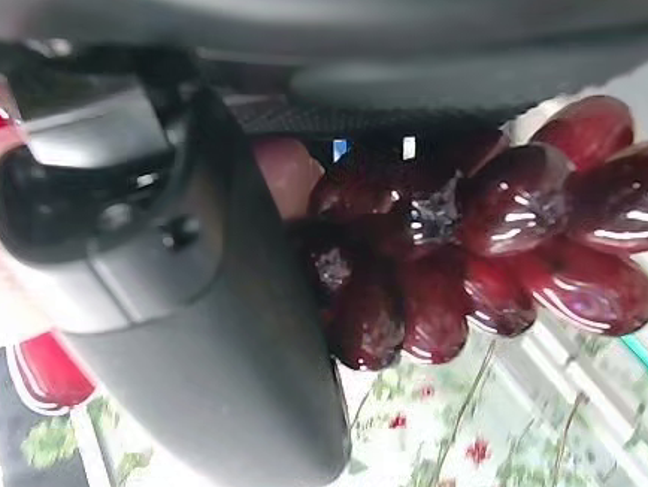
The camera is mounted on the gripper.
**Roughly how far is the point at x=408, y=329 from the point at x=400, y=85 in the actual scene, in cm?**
6.3 centimeters

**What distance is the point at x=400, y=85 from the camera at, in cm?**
The point at x=400, y=85 sits about 6.4 centimeters away.

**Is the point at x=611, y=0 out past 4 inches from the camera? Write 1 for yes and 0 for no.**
0

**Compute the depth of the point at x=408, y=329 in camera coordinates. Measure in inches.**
Roughly 4.3 inches from the viewpoint.

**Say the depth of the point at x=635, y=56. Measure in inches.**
It's roughly 2.5 inches from the lens.

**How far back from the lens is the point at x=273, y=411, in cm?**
Depth: 8.0 centimeters.

